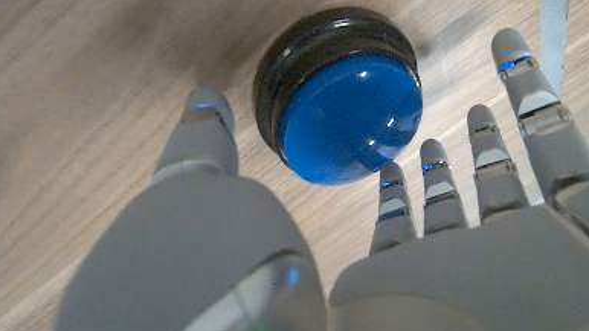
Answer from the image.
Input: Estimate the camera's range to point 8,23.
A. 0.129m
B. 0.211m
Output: A
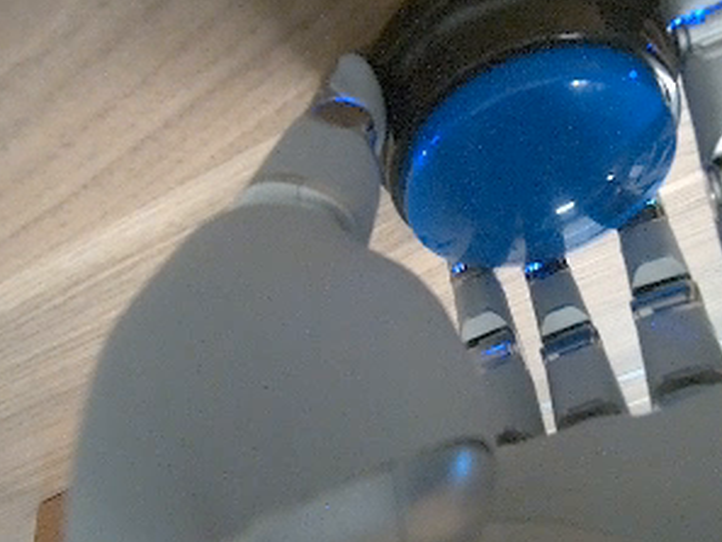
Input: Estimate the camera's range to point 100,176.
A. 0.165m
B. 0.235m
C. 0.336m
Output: A
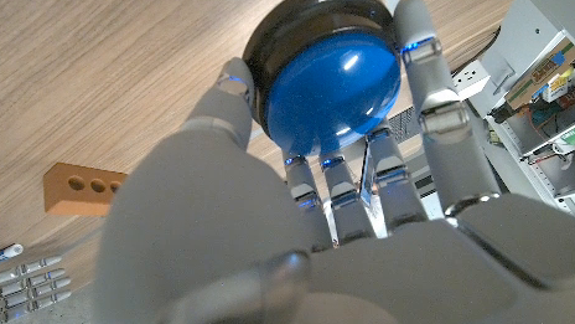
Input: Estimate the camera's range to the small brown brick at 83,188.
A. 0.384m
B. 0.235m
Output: A
